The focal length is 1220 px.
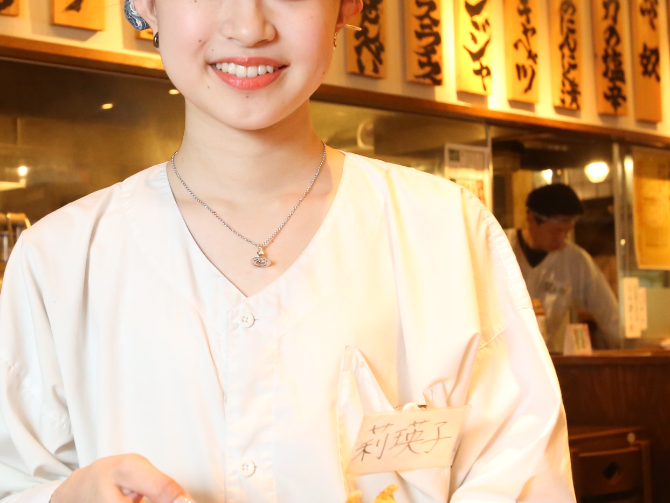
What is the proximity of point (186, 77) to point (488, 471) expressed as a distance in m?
0.46

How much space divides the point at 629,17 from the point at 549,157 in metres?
0.87

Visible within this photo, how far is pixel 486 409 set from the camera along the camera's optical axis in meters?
1.16

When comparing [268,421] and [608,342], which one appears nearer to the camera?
[268,421]

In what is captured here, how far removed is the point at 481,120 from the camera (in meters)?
4.96

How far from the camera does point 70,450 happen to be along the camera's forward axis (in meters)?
1.19

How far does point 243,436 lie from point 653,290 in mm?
4931

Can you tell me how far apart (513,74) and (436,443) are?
13.6ft

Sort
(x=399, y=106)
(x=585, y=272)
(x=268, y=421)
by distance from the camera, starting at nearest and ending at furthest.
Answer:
(x=268, y=421)
(x=399, y=106)
(x=585, y=272)

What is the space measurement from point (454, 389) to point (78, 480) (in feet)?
1.16

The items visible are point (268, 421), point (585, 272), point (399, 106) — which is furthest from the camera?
point (585, 272)

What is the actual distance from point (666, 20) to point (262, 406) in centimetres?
525

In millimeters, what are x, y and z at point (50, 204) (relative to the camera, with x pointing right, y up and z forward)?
(-862, 143, 3629)

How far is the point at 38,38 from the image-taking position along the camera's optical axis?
343 cm

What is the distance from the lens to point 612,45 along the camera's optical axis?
5579 millimetres

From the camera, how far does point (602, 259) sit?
549 cm

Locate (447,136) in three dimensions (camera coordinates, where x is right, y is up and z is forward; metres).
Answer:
(0.44, 0.45, 4.88)

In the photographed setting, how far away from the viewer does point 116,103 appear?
3.79 m

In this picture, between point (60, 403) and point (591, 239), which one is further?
point (591, 239)

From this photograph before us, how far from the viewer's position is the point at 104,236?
1183 mm

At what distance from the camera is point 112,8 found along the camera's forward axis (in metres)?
3.64

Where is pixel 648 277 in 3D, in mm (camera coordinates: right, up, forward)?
(1415, -116, 5760)
